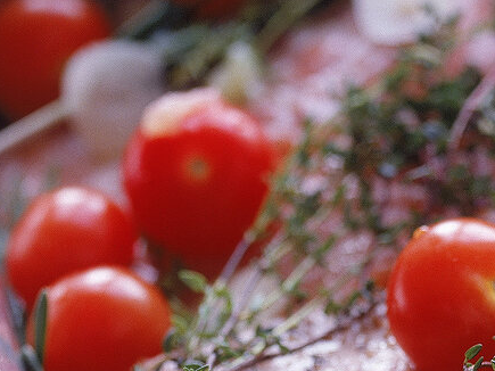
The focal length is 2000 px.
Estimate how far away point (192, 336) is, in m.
0.33
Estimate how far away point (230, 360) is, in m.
0.32
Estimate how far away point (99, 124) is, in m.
0.38
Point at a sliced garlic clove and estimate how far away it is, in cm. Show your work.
Position in the image: (110, 91)
Edges: (89, 150), (133, 42)
Size in the image = √((133 − 89)² + (150 − 42)²) = 117 px
Actual size ≈ 2.2 cm
Distance from the camera = focal length × actual size ÷ size in the image = 2000 × 2.2 ÷ 117 = 37.6 cm
